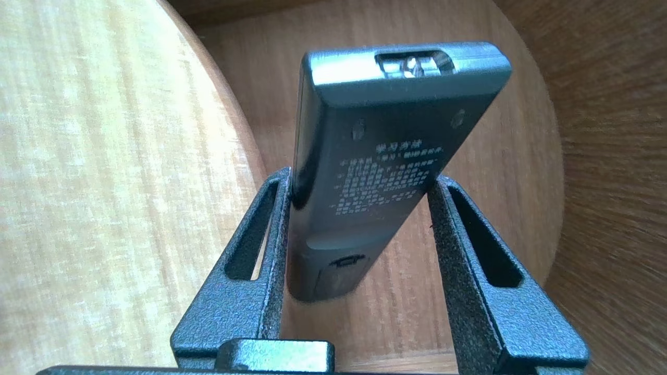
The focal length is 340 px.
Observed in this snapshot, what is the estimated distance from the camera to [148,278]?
144 millimetres

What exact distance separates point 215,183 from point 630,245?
19.9 cm

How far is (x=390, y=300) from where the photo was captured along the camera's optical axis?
9.61 inches

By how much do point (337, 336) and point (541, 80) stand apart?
225mm

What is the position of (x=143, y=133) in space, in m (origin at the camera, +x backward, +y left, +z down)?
(-0.136, 0.077, -0.024)

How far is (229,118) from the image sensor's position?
13.2cm

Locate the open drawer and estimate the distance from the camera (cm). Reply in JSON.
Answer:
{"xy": [500, 219], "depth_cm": 23.0}

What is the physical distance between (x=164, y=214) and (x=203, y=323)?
88mm

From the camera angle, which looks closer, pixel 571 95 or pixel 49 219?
pixel 49 219

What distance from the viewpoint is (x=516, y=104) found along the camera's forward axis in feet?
0.73

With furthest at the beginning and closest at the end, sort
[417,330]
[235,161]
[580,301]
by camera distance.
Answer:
[417,330], [580,301], [235,161]

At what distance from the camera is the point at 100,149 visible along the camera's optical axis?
13.9cm

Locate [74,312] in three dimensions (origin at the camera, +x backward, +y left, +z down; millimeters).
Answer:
(-151, 118, 54)

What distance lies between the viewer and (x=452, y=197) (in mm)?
106

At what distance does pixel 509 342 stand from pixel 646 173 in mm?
150

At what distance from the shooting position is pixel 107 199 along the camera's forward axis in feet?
0.46

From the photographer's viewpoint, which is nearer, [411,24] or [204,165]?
[204,165]

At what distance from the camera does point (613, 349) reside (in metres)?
0.17
